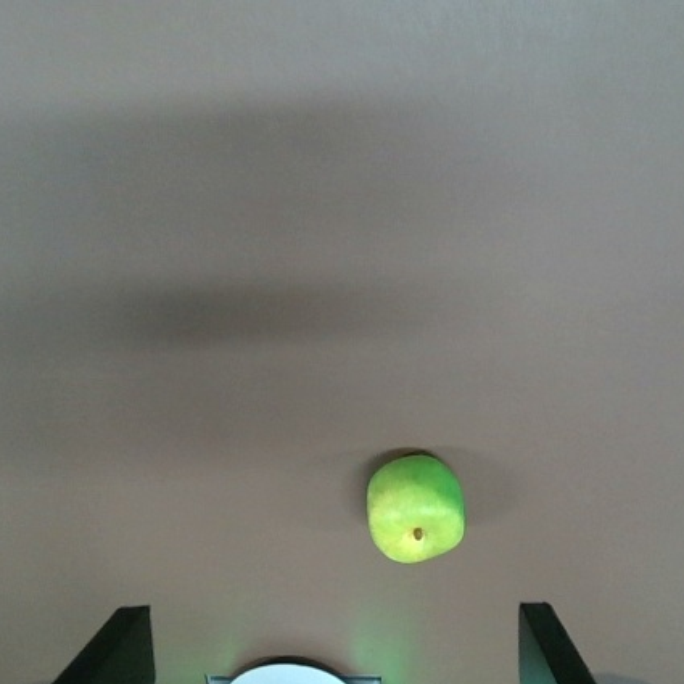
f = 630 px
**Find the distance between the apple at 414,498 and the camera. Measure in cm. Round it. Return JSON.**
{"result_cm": 46}

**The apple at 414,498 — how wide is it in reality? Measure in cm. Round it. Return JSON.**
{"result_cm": 7}

